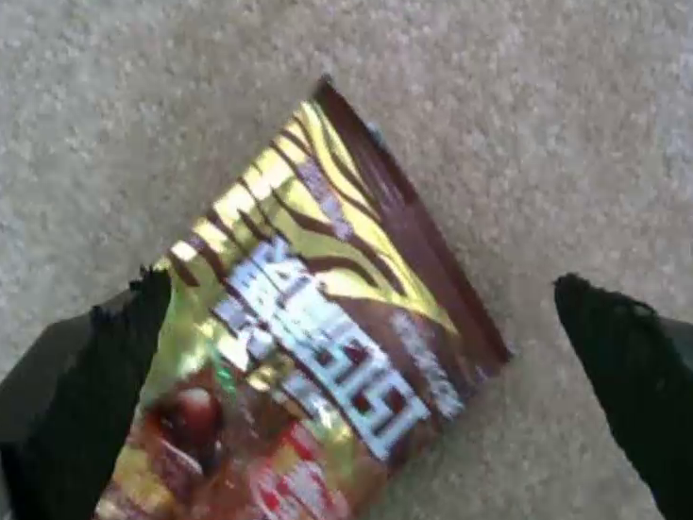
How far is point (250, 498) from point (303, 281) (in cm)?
4.5

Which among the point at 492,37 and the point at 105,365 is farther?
the point at 492,37

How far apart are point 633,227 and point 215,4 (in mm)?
143

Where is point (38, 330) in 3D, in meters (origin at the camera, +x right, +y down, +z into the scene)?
(-0.088, 0.015, 0.127)

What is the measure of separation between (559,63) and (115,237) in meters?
0.147

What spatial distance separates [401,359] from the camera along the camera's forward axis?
124 millimetres

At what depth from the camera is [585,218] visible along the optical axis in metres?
0.149

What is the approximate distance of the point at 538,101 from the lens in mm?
154

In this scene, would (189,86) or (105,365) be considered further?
(189,86)

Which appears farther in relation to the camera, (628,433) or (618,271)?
(618,271)

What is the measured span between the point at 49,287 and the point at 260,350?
6.4 cm

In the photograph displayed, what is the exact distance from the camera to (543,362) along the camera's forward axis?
0.140 metres

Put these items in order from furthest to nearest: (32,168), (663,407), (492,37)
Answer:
(492,37), (32,168), (663,407)

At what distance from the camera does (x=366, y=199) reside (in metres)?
0.128

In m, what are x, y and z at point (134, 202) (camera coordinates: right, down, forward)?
(-0.064, -0.013, 0.136)

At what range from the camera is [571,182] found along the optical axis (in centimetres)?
15.1

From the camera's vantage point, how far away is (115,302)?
0.325 ft

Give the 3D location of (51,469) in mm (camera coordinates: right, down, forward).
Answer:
(-47, 25, 70)

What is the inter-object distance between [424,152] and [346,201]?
0.034 meters

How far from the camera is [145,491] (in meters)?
0.117

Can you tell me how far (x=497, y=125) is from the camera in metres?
0.151

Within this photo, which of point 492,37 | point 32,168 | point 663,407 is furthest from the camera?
point 492,37

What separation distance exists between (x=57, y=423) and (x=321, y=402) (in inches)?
2.56
